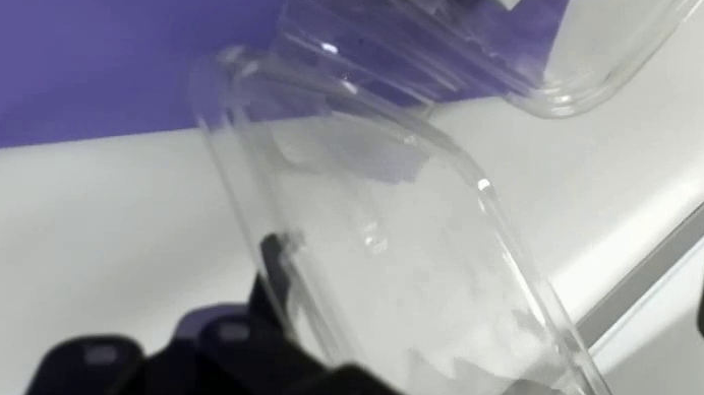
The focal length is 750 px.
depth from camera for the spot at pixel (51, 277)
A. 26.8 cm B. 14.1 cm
A
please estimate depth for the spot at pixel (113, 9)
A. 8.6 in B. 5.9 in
A
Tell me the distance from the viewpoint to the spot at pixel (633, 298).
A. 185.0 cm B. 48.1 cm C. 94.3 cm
B
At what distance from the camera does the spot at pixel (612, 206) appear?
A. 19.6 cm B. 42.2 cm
B
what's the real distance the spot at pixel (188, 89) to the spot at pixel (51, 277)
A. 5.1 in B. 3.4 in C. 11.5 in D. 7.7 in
B
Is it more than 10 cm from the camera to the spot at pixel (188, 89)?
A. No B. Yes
B
